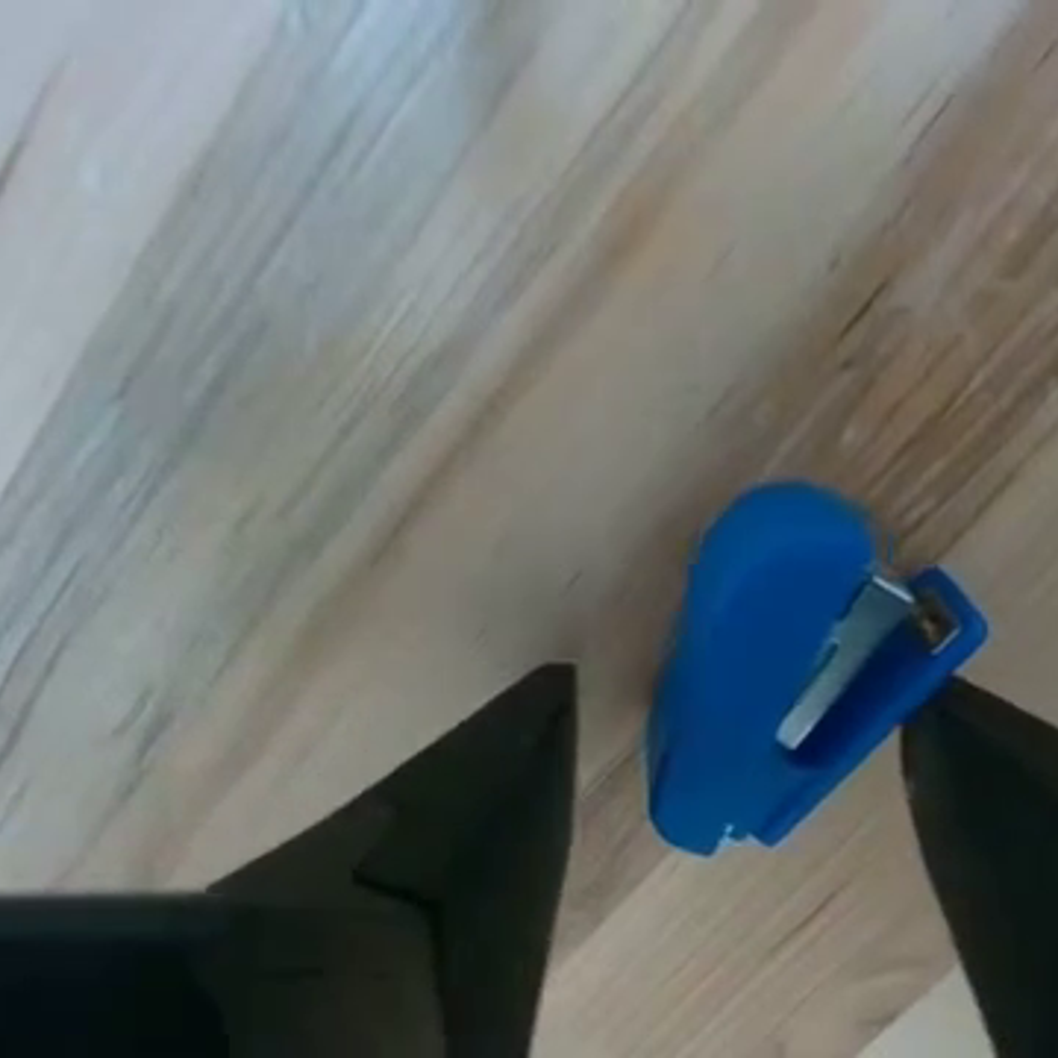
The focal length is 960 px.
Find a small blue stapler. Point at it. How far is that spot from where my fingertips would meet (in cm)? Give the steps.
Where the fingertips would meet: at (747, 705), depth ≈ 11.0 cm
Small blue stapler: at (780, 668), depth ≈ 9.9 cm
Ahead = object depth − fingertip depth = 9.9 − 11.0 = -1.1 cm
Right of the fingertips ≈ 0.2 cm
Down from the fingertips ≈ -0.6 cm
Straight-line distance = √(ahead² + right² + down²) = √((-1.1)² + 0.2² + (-0.6)²) = 1.3 cm
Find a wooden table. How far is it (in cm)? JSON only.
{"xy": [157, 383], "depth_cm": 10.1}
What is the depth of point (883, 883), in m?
0.13
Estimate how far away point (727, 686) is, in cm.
10.0
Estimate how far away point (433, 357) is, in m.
0.10
